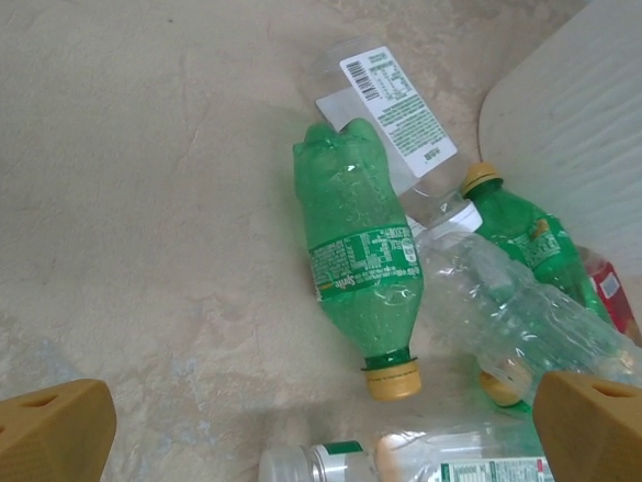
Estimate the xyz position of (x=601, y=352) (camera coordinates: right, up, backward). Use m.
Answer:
(0.146, -0.058, -0.222)

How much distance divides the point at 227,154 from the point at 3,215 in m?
0.124

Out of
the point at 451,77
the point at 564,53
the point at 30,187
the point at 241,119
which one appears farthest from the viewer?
the point at 451,77

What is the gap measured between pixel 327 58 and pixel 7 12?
0.187 m

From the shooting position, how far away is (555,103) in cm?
31.4

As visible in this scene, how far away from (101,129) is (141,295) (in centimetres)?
9.8

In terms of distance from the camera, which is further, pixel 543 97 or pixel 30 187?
pixel 543 97

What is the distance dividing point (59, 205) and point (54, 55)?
0.091m

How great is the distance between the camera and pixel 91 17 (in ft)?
0.838

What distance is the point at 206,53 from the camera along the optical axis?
28.5 centimetres

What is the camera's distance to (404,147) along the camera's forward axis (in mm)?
282

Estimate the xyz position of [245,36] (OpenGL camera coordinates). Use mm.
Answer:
(-54, 146, -304)

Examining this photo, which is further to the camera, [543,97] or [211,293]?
[543,97]

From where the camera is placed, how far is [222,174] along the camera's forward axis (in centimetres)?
26.4

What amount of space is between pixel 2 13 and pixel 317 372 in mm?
270

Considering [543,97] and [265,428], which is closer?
[265,428]

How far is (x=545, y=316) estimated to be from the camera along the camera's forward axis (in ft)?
0.757

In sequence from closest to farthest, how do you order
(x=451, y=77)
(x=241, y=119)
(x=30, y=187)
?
(x=30, y=187) → (x=241, y=119) → (x=451, y=77)

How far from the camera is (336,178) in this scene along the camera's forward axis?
9.53 inches

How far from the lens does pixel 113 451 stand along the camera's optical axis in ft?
0.649

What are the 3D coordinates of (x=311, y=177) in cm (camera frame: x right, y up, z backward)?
(-0.6, 3.7, -24.8)

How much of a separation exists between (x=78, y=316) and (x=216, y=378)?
0.076 metres

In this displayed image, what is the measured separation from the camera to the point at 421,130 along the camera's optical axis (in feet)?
0.973
